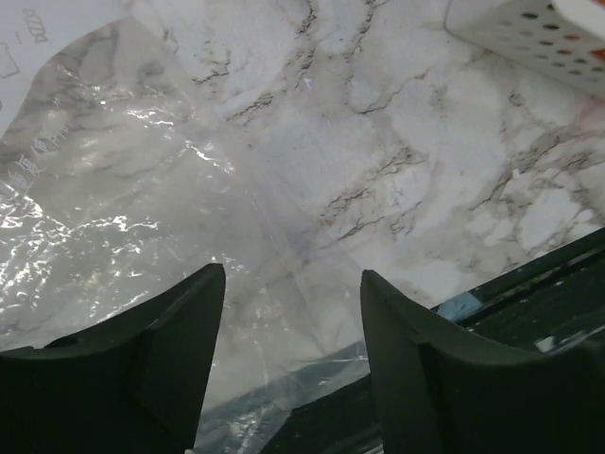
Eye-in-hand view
Input: Please tell me the depth of pixel x=243, y=203 as seen from the camera. (Unit: centimeters)
Output: 21.7
Input: In three-dimensional space, how far apart are pixel x=458, y=15 and pixel x=330, y=30? (Unit: centimeters)
Output: 7.5
Input: From where this photo was taken, how far away is pixel x=37, y=254? (Unit: centimeters)
Output: 19.4
Input: Which is the far one, pixel x=77, y=60 or pixel x=458, y=15?
Output: pixel x=458, y=15
Input: what depth is pixel x=216, y=32 at
(Unit: centimeters)
Output: 19.3
